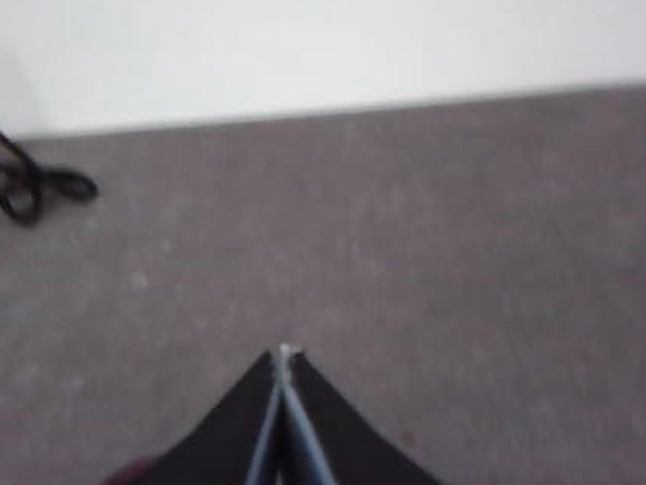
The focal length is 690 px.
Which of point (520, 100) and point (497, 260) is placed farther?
point (520, 100)

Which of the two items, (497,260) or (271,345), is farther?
(497,260)

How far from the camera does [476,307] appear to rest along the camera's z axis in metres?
0.410

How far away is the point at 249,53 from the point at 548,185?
1.204ft

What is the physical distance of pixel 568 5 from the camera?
75.7 cm

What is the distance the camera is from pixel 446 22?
758mm

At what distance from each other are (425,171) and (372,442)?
1.707 ft

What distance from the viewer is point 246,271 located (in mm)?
466

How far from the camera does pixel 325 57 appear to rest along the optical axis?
2.519ft

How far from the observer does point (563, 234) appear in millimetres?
482

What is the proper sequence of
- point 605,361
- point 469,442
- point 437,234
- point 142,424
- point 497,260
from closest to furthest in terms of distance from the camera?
point 469,442 → point 142,424 → point 605,361 → point 497,260 → point 437,234

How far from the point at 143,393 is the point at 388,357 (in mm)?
130

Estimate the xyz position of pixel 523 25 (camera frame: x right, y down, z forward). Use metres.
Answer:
(0.217, -0.236, 0.764)

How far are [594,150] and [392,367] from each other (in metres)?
0.351

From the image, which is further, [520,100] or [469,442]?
[520,100]

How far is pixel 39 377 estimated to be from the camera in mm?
376

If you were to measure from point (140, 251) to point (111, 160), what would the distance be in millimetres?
218

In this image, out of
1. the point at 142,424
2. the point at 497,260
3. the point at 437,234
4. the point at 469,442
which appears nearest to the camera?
the point at 469,442

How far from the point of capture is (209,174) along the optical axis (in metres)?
0.631

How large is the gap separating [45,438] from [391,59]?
0.571 m

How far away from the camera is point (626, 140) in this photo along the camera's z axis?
629 mm

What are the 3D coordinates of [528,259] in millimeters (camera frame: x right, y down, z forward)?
(132, 11, 455)

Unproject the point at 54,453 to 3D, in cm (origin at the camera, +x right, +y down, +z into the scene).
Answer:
(-12.7, 10.0, 32.4)
